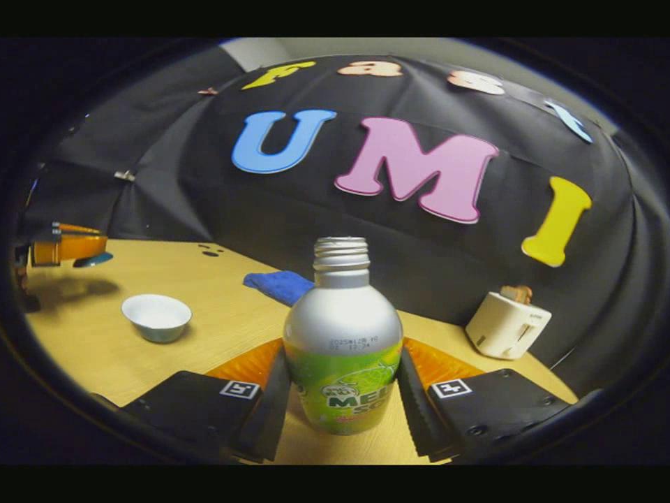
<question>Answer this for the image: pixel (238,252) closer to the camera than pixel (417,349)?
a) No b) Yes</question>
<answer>a</answer>
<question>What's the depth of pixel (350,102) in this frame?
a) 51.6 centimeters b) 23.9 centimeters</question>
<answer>a</answer>
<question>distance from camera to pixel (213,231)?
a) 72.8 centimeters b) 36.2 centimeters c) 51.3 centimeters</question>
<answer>a</answer>
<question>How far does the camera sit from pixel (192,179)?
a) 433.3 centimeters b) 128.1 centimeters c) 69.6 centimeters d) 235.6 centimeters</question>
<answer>c</answer>
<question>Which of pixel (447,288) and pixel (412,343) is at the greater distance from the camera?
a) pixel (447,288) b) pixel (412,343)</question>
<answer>a</answer>
